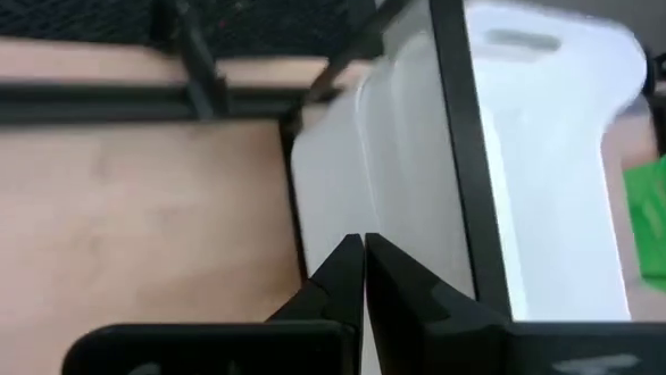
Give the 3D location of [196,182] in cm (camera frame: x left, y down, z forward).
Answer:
(8.7, -0.3, 23.2)

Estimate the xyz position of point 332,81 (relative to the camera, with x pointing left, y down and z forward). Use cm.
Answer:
(0.0, -5.4, 18.6)

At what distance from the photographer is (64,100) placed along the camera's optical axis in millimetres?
191

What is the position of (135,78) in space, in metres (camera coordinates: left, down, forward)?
(0.117, -0.064, 0.215)

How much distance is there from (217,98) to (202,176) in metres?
0.051

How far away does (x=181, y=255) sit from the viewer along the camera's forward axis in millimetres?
223

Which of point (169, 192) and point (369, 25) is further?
point (169, 192)

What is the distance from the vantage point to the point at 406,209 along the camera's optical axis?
0.436 ft

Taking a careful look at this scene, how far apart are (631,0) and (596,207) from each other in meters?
3.550

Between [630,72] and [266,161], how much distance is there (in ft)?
0.683

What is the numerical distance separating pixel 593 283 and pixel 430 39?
0.192m

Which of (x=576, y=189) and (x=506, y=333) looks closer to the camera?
(x=506, y=333)

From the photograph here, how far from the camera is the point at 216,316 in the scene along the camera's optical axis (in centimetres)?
22.9

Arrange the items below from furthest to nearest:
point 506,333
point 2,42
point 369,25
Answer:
point 2,42 → point 369,25 → point 506,333

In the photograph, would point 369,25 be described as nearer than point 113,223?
Yes

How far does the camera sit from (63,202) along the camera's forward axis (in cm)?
19.6

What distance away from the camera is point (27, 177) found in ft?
0.622

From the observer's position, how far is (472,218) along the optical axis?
0.100 metres

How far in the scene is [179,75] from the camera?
22.5cm

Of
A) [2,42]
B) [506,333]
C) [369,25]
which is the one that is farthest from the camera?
[2,42]

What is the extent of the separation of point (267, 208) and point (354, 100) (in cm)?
12.3

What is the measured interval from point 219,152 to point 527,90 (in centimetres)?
19.0

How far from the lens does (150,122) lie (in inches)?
8.67
